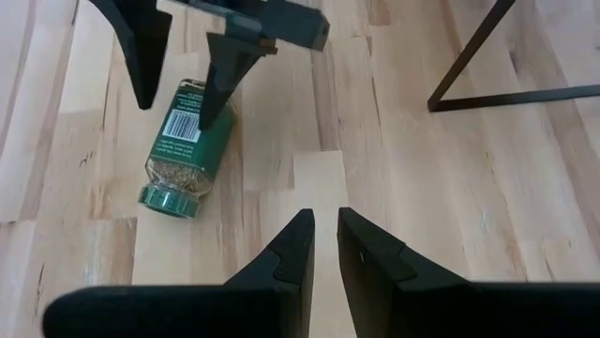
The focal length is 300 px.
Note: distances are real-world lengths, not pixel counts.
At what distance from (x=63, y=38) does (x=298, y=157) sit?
0.925ft

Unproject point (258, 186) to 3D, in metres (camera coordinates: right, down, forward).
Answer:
(-0.034, 0.014, 0.263)

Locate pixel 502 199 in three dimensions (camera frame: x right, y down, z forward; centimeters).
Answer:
(17.1, 2.5, 25.4)

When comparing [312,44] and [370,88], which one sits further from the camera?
[370,88]

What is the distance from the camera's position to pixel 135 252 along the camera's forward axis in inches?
9.77

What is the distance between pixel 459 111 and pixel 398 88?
59 millimetres

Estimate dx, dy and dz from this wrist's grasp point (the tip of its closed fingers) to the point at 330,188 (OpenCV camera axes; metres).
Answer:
(0.017, -0.003, 0.152)

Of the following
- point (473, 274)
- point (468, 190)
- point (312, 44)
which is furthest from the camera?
point (468, 190)

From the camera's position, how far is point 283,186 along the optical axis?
0.262 metres

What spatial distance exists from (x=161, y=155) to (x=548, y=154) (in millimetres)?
324

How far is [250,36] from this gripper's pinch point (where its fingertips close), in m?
0.135

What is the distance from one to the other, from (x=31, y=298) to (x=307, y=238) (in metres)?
0.278

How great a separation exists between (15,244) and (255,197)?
20.3 centimetres

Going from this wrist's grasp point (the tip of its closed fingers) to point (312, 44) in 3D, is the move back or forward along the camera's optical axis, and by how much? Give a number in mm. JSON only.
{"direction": "forward", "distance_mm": 62}

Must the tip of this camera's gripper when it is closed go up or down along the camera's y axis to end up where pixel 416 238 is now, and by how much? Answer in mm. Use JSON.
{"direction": "down", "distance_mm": 37}

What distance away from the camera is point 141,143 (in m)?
0.279

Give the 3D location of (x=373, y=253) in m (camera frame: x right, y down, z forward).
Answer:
(0.018, 0.019, 0.071)

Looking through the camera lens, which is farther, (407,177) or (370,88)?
(370,88)

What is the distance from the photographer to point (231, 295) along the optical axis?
35mm

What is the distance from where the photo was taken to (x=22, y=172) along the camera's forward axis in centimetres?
27.2

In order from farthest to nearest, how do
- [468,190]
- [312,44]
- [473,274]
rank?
[468,190]
[473,274]
[312,44]

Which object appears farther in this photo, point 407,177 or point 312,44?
point 407,177

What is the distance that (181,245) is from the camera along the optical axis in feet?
0.817

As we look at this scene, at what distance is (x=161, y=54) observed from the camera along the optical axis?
23.2 cm

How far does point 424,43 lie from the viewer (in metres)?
0.304

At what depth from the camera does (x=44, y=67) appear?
308 millimetres

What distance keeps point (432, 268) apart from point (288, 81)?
0.841 ft
